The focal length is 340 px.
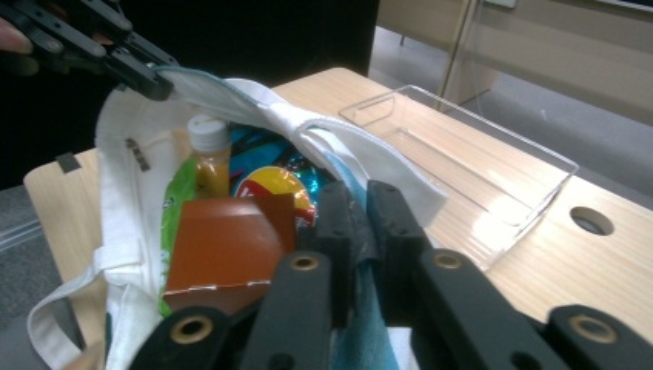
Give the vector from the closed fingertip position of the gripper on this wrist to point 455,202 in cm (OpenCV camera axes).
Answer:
(15.9, 1.5, 32.4)

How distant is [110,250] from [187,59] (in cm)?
118.5

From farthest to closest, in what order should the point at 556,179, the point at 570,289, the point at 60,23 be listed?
the point at 556,179 > the point at 570,289 > the point at 60,23

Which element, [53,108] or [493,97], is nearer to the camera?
[53,108]

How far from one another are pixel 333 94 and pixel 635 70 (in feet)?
4.082

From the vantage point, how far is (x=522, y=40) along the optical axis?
4.610 feet

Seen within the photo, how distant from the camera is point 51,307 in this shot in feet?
0.986

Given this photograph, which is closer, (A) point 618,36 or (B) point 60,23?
(B) point 60,23

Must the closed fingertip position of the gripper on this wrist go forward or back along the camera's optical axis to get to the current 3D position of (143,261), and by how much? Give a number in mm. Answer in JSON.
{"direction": "forward", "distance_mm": 166}

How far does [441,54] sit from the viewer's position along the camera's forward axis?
2.511 meters

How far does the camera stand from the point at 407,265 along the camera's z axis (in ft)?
0.253

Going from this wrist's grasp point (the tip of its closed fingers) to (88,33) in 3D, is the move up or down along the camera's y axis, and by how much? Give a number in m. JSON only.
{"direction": "up", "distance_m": 0.116}

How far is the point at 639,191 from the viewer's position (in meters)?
1.461

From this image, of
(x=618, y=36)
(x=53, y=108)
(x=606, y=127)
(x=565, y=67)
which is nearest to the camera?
(x=53, y=108)

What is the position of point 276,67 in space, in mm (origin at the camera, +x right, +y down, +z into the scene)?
(-227, -541, 1524)

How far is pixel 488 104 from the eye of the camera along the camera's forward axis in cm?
199.4

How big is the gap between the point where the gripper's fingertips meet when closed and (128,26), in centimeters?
22.7

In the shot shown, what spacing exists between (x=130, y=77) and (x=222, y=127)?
6.7 cm

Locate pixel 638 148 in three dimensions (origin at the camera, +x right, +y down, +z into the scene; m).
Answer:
(1.601, -0.190, 1.706)

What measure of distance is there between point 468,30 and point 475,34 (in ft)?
0.120

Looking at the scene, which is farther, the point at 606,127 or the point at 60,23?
the point at 606,127

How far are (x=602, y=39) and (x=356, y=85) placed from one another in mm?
1143

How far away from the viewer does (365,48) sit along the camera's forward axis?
1.446 m

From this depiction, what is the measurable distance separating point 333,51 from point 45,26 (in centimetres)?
150.2

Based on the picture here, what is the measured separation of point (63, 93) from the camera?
3.342 feet

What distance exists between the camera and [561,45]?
131.6 centimetres

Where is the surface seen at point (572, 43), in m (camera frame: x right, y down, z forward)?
(0.954, -0.550, 1.288)
